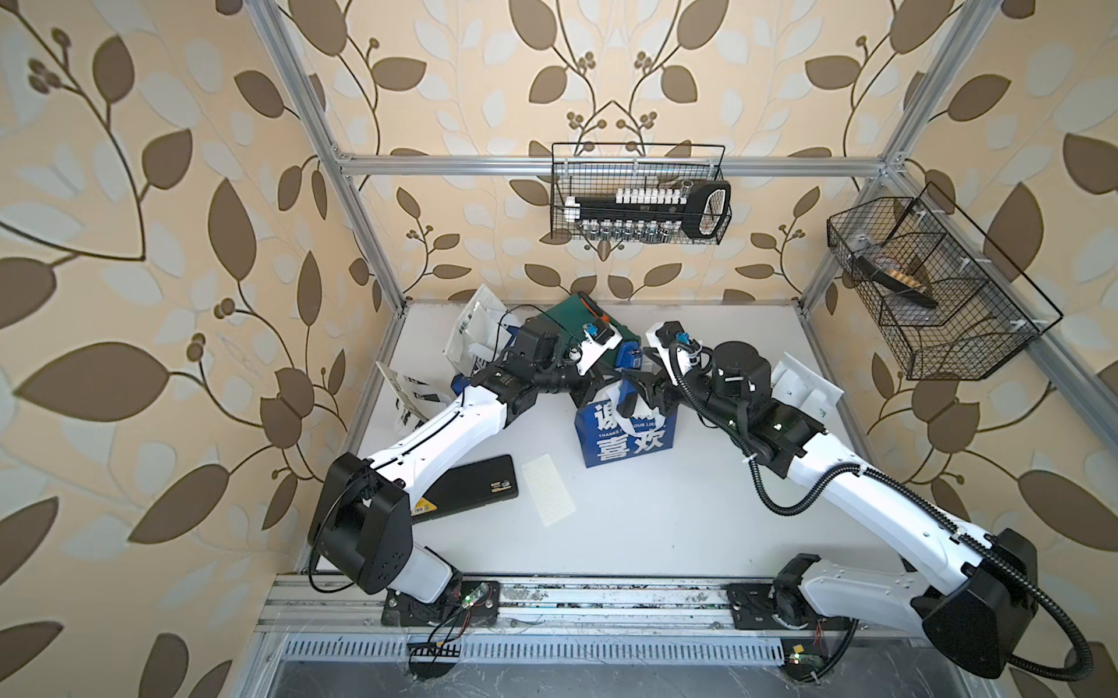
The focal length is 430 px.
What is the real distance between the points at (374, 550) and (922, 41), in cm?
116.7
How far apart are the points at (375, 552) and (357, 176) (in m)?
0.858
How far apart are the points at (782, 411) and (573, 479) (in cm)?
48.5
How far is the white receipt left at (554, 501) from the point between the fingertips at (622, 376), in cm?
31.0
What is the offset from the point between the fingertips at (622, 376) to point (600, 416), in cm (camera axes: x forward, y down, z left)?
5.4, 8.2, 3.6
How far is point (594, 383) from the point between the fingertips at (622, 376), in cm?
10.6
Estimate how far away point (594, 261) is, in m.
1.160
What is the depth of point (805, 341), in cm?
114.9
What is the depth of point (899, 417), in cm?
92.1
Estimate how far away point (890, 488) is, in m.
0.465
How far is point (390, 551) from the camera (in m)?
0.441
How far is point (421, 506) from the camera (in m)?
0.846
